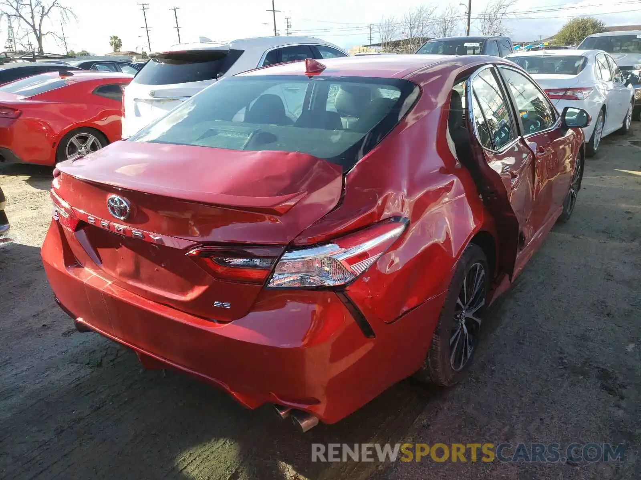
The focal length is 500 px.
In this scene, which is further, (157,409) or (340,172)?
(157,409)

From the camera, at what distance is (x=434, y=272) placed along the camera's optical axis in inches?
83.7

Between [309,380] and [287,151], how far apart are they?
3.26ft

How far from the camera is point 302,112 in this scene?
8.50 feet

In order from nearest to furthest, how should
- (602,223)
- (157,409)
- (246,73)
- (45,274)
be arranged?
(157,409)
(246,73)
(45,274)
(602,223)

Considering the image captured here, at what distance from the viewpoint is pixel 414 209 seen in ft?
6.64

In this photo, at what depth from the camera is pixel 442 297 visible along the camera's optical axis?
2.22m

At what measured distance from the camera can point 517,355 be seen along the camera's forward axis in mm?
2936

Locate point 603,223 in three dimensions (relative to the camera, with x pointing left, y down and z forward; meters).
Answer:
(-2.84, -0.16, 5.04)

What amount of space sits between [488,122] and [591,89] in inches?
222

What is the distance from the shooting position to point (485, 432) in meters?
2.36

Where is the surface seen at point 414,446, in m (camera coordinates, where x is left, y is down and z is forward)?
(-0.43, 0.94, 2.28)

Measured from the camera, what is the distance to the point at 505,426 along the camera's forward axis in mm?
2385

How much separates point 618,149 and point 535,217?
655cm

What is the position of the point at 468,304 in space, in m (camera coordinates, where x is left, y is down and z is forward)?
(-0.79, 0.34, 2.68)

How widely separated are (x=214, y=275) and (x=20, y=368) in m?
1.76

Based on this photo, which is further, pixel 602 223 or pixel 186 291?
pixel 602 223

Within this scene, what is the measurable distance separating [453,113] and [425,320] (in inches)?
41.8

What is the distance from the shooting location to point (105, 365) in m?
2.83

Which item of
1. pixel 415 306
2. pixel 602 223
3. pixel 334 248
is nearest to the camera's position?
pixel 334 248

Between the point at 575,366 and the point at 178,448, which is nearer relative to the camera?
the point at 178,448

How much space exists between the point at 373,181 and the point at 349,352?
25.9 inches

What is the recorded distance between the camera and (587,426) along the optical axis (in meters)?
2.37
